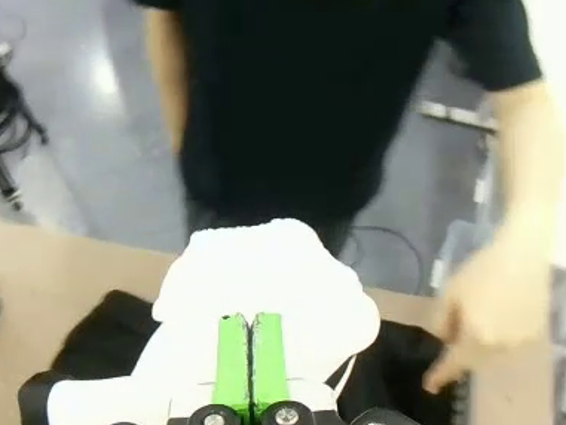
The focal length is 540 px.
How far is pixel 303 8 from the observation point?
57.4cm

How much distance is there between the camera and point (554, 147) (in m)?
0.551

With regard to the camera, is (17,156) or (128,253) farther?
(17,156)

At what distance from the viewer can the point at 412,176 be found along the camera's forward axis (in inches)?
77.67

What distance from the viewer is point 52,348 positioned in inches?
27.88

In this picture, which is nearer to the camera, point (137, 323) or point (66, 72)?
point (137, 323)

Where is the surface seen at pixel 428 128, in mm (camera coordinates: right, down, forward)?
(581, -335, 2091)

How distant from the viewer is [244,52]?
2.105 ft

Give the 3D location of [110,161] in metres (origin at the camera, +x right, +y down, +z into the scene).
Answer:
(-0.632, -0.188, 1.913)

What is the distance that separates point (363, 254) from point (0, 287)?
126.1 cm

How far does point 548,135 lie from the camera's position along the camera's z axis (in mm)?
554

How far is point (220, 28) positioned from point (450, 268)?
1.224 meters

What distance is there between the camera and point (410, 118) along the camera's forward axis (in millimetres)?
2116

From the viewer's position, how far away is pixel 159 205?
6.004 ft

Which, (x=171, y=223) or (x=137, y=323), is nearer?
(x=137, y=323)

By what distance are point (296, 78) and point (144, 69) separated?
1.662m

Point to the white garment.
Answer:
(266, 269)

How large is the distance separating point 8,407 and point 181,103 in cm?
52.6
